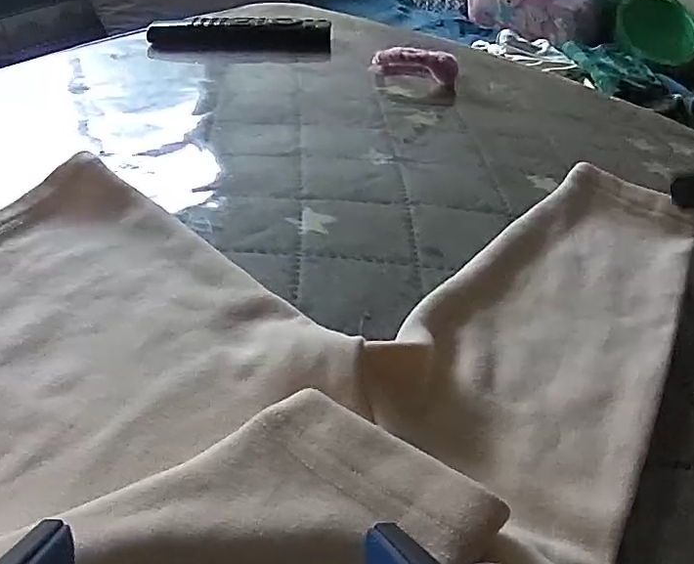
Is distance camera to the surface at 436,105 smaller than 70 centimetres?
yes
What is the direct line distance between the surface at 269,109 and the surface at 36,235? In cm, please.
20.7 centimetres
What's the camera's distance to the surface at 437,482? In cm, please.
18.4 centimetres
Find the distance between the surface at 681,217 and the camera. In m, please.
0.358 metres
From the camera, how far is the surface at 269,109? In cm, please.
47.6 centimetres
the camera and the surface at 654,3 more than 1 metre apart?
yes
